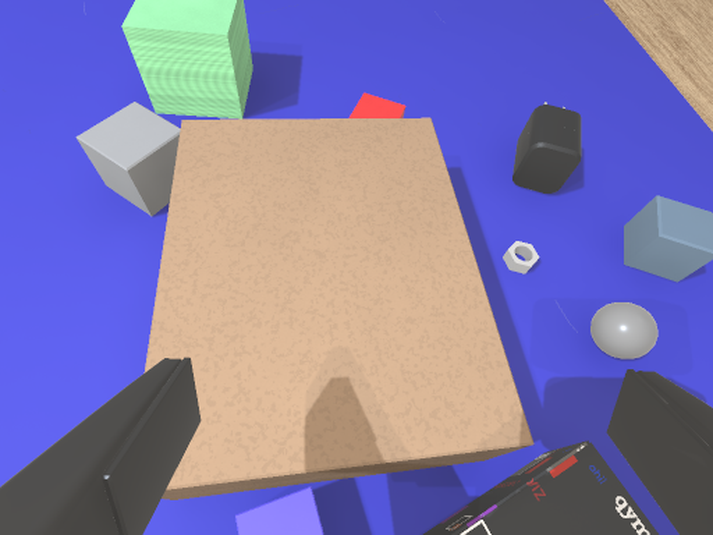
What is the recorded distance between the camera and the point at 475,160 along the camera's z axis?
28.6 centimetres

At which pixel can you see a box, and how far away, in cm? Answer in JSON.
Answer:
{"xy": [326, 307], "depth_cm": 16.1}

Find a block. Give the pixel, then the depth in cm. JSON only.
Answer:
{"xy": [135, 155], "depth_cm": 21.0}

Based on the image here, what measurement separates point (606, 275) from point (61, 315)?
29.9 cm

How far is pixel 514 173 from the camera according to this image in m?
0.269

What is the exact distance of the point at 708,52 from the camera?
5.898 ft

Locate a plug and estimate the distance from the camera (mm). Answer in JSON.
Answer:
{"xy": [547, 149], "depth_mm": 245}

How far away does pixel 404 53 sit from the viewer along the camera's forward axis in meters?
0.346

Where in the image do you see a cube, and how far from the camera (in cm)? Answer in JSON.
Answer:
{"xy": [669, 238], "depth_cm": 22.2}

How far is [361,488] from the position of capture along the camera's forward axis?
0.174 meters

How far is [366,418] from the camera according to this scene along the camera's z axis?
140mm

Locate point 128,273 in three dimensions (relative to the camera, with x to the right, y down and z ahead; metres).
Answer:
(-0.121, 0.003, 0.217)

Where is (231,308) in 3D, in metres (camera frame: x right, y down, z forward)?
(-0.048, 0.016, 0.157)

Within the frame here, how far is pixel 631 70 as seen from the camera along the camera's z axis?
1.193ft

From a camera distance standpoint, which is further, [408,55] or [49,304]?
[408,55]

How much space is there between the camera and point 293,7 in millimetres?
369

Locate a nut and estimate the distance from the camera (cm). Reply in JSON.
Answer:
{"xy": [524, 252], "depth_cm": 24.3}

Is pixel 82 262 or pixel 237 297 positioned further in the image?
pixel 82 262

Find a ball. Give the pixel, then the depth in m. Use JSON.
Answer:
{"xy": [624, 330], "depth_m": 0.197}

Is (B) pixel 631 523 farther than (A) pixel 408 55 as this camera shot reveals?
No

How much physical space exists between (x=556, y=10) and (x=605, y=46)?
6.7 cm

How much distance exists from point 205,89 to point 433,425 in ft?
0.810

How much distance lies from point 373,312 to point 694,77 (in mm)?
2206
